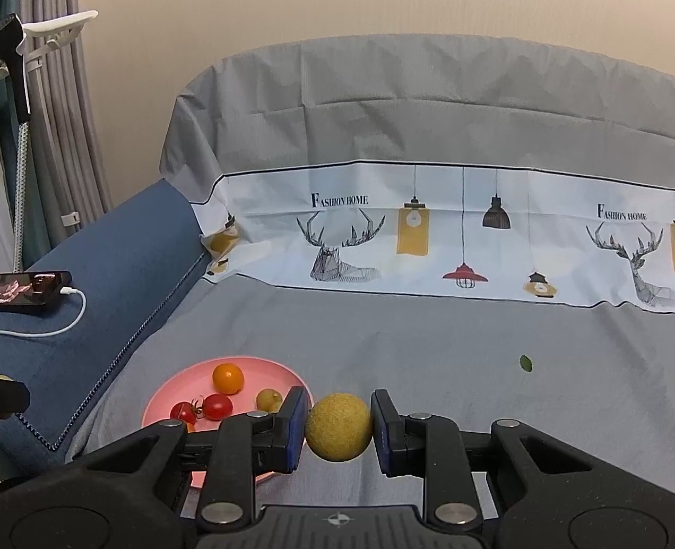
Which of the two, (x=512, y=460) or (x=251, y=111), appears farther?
(x=251, y=111)

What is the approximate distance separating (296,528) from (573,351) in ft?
1.84

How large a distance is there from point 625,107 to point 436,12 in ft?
1.53

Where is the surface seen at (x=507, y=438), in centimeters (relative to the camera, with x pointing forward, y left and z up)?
(7.9, -3.9, -3.7)

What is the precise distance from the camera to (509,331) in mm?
546

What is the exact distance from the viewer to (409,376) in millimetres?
487

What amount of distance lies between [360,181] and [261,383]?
45.1cm

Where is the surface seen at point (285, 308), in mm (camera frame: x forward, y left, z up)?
(639, 84, -54)

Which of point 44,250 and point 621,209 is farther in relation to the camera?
point 44,250

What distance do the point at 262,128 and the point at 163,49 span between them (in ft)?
1.51

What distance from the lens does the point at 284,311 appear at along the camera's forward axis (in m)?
0.63

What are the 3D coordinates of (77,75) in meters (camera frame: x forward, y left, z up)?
(0.876, 0.758, 0.603)

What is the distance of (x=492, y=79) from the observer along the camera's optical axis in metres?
0.69

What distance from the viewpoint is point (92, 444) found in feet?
1.21

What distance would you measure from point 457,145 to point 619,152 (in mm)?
375

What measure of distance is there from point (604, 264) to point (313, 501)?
671mm

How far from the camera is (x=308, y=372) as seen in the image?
1.661 ft

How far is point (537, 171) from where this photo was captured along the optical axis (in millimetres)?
721

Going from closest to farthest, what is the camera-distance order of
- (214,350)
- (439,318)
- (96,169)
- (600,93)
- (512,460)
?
(512,460)
(214,350)
(439,318)
(600,93)
(96,169)

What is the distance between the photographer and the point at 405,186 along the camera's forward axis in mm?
759

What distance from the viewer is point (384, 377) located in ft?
1.60

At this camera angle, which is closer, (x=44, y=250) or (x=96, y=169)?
(x=44, y=250)

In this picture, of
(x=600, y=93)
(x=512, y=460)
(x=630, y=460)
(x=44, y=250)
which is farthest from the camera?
(x=44, y=250)
